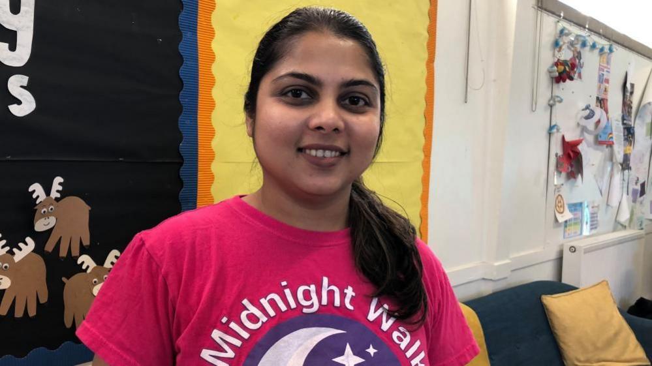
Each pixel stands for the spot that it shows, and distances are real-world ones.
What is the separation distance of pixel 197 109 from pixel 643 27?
3.47 meters

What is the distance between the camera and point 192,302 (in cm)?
61

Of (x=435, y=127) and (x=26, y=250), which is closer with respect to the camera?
(x=26, y=250)

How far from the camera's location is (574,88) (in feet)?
8.32

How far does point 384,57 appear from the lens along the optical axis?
5.24 feet

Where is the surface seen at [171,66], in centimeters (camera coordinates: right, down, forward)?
(-40, -30, 112)

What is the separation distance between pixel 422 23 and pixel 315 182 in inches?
51.5

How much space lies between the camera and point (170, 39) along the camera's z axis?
111cm

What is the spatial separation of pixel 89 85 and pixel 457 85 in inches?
59.5

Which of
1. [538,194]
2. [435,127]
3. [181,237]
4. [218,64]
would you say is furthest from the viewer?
[538,194]

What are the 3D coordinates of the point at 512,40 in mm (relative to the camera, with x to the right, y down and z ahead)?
(880, -674, 2025)

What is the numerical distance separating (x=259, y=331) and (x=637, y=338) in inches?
94.1

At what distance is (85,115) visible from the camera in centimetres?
100

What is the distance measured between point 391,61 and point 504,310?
1.21m

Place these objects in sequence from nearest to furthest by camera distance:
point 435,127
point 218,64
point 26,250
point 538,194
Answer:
point 26,250
point 218,64
point 435,127
point 538,194

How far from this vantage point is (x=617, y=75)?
2924 millimetres

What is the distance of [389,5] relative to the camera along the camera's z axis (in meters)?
1.59

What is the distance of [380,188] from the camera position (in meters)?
1.62

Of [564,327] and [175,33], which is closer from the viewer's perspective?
[175,33]

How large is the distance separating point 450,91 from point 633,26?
6.81ft

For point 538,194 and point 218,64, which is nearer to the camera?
point 218,64

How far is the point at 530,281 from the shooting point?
2.41 m

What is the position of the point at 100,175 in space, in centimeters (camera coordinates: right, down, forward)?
(-54, -2, 103)
